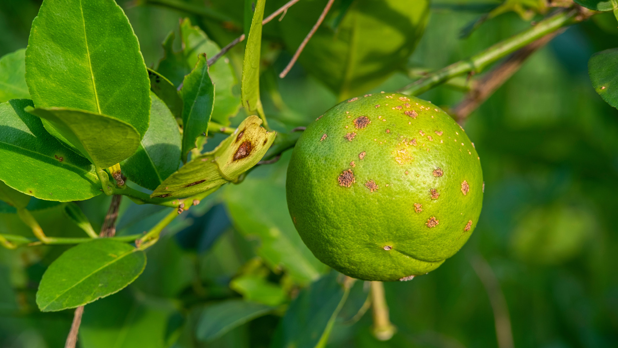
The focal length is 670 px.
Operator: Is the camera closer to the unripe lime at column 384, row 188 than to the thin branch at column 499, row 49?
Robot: yep
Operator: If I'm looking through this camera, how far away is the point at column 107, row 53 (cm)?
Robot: 14 centimeters, roughly.
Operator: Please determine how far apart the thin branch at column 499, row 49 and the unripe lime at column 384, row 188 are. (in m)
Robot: It comes to 0.07 meters.
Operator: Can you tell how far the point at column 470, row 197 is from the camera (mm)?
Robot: The point at column 470, row 197 sits about 156 millimeters away.
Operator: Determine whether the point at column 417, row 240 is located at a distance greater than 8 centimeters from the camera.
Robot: yep
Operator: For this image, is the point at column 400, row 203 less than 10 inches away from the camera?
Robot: yep
